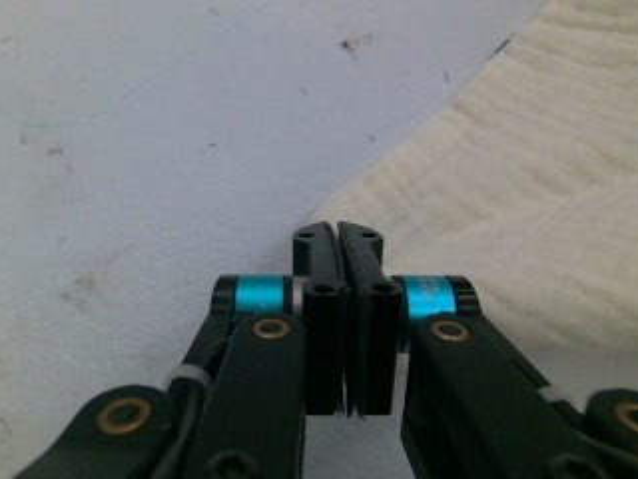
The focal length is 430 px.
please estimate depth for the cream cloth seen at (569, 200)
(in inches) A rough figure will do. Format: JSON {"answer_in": 5}
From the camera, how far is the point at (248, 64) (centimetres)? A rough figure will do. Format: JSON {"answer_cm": 16}
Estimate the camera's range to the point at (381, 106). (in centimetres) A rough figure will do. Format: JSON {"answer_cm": 15}
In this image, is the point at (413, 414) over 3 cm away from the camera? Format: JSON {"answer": true}
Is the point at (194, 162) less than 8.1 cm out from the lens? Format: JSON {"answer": false}
